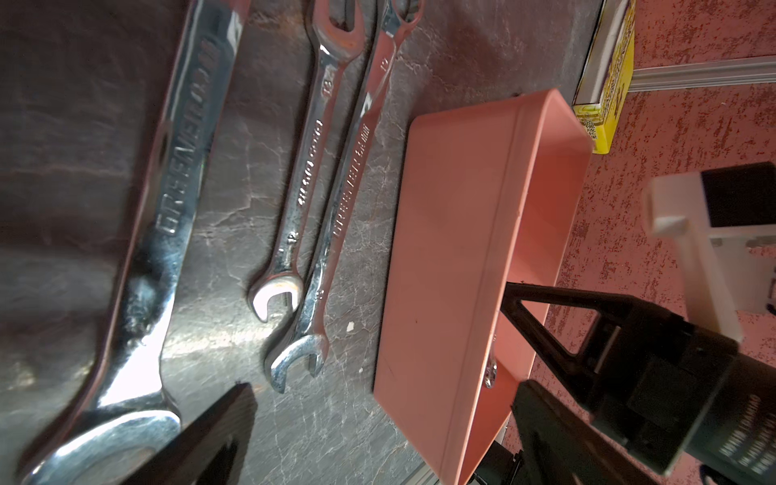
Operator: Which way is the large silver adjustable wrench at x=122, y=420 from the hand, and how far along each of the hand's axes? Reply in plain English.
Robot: It needs 10.1 centimetres left, 1.7 centimetres down and 0.2 centimetres forward.
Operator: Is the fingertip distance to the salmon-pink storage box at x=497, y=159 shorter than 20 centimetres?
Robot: Yep.
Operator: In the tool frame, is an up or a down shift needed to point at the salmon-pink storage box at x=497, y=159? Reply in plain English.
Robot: To aim directly at the salmon-pink storage box at x=497, y=159, the end effector must shift, in its own frame, up.
